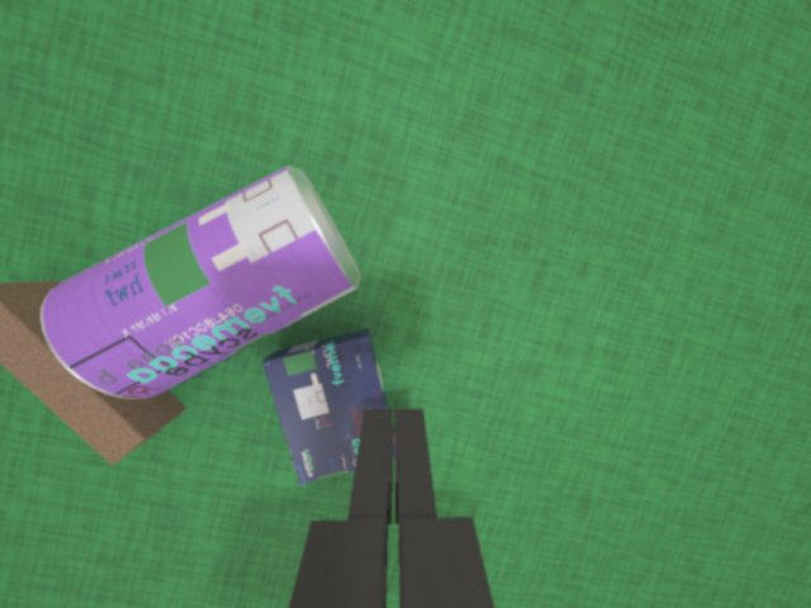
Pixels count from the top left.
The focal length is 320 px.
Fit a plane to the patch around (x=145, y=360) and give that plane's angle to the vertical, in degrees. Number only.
58
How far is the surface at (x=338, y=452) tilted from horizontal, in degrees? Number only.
0
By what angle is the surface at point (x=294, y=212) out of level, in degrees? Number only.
11
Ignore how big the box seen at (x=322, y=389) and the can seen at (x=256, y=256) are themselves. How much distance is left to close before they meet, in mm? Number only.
12
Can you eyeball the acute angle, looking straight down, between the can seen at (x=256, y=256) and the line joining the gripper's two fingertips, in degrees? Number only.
28
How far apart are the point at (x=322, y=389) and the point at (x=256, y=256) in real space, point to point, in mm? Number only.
86
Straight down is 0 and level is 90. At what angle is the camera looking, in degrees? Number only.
8
